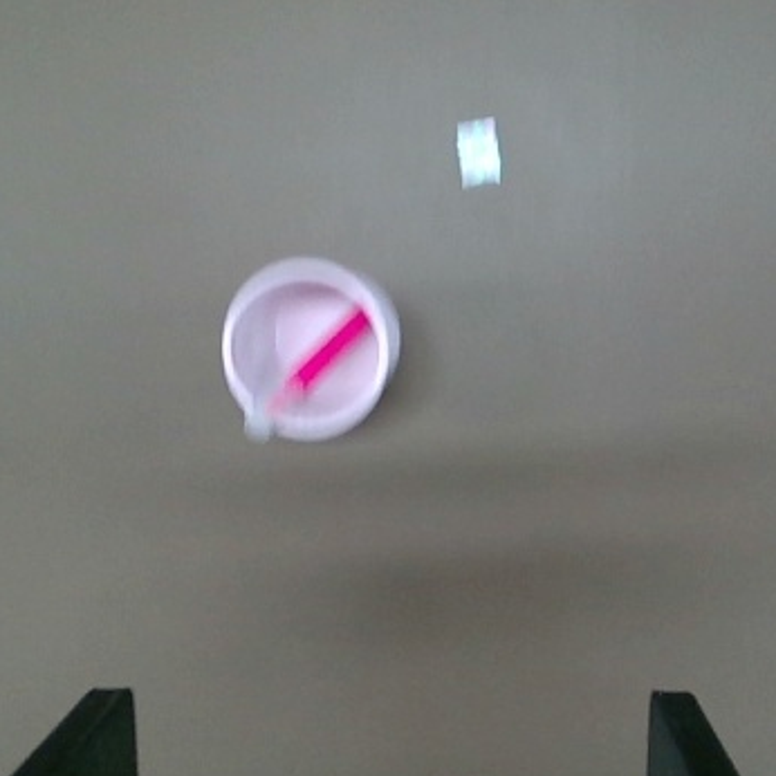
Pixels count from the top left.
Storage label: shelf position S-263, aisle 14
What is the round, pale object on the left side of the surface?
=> It is a small, pale cup or bowl-like container.
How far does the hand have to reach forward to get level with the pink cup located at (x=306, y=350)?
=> 373 mm
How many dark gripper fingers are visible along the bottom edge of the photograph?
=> Two gripper fingers.
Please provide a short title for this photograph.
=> Gripper View of a Plain Grey Surface
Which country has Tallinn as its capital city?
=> Tallinn is the capital city of Estonia.
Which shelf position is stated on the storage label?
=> The stated shelf position is S-263.
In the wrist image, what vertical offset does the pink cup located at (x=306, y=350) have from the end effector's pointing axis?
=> Up: 49 mm
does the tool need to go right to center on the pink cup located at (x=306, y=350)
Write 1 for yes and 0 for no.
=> 0
